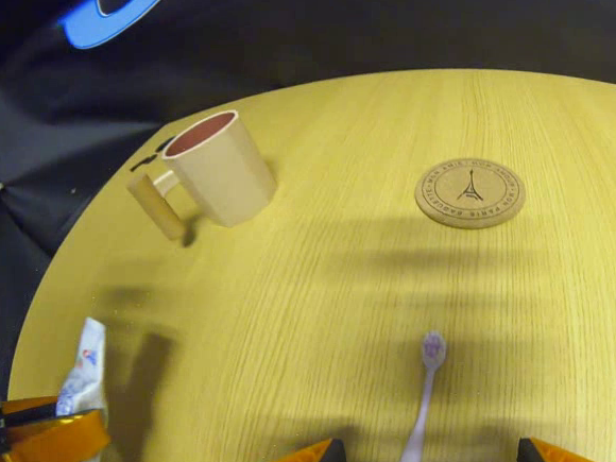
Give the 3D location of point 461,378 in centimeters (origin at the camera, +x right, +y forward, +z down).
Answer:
(8.2, 15.8, 9.2)

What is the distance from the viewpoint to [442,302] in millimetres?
197

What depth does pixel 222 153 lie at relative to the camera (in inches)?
11.03

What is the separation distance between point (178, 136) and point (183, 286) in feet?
0.52

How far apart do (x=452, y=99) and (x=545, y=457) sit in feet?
1.51

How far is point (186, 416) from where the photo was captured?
20.7 centimetres

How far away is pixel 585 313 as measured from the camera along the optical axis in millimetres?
152

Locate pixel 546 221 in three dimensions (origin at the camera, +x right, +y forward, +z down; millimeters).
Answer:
(175, 214, -16)

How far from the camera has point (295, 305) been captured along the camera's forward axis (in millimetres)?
238

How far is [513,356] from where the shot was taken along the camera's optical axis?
154 millimetres

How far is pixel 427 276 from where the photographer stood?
0.22 meters

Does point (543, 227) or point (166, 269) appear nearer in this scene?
point (543, 227)

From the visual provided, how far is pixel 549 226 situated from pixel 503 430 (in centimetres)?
17.1

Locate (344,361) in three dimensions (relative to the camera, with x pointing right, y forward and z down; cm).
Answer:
(2.0, 19.3, 8.9)

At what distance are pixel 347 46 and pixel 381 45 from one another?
0.182 ft

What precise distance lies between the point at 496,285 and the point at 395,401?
106mm

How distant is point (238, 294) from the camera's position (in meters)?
0.27

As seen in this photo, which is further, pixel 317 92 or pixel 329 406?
pixel 317 92

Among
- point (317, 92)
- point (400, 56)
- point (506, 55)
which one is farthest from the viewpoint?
point (317, 92)

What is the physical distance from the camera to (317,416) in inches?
6.83

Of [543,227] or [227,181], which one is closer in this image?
[543,227]

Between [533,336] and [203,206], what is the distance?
0.982 feet

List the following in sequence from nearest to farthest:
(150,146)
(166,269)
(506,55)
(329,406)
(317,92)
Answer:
(329,406) < (166,269) < (506,55) < (317,92) < (150,146)
